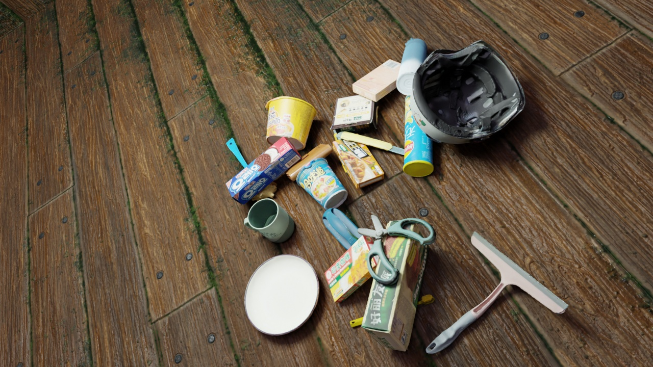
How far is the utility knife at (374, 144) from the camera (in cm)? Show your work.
Edge pixels: (336, 133), (404, 150)
Physical span across the view ~ 17.9 cm
Span in pixels = sqrt((404 - 336)**2 + (150 - 133)**2) = 70 px
Focal length ~ 470 px
Depth = focal length * physical span / span in pixels = 470 * 17.9 / 70 = 120.2 cm
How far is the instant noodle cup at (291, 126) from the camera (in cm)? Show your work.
Edge pixels: (297, 97), (297, 150)
Physical span across the view ~ 14.5 cm
Span in pixels = 150 - 97 = 53 px
Depth = focal length * physical span / span in pixels = 470 * 14.5 / 53 = 128.6 cm
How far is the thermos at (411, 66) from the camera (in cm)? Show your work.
Edge pixels: (418, 38), (404, 95)
Physical span across the view ~ 15.2 cm
Span in pixels = sqrt((418 - 404)**2 + (95 - 38)**2) = 59 px
Depth = focal length * physical span / span in pixels = 470 * 15.2 / 59 = 121.1 cm
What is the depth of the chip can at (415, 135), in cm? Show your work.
Edge pixels: (409, 96), (409, 175)
Physical span across the view ~ 19.5 cm
Span in pixels = 175 - 96 = 79 px
Depth = focal length * physical span / span in pixels = 470 * 19.5 / 79 = 116.0 cm
